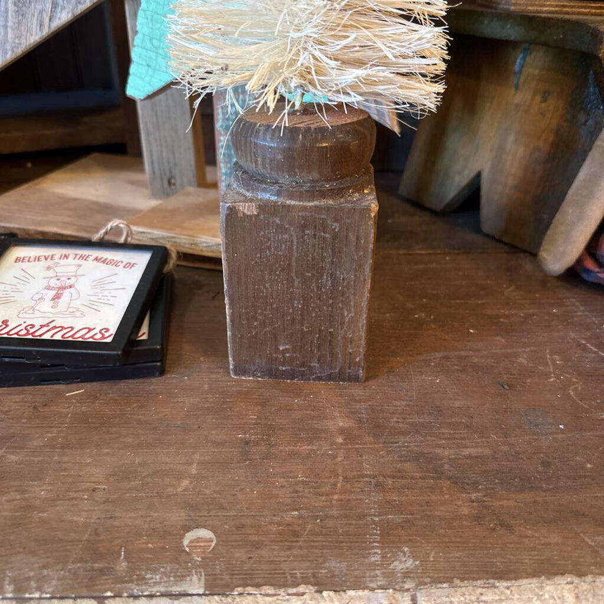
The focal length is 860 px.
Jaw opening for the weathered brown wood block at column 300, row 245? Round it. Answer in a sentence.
The width of the weathered brown wood block at column 300, row 245 is 0.09 m.

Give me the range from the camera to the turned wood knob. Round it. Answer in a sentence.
The camera's distance to the turned wood knob comes out to 0.49 m.

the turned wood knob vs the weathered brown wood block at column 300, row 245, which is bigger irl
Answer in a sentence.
Size-wise, of the turned wood knob and the weathered brown wood block at column 300, row 245, the bigger one is the weathered brown wood block.

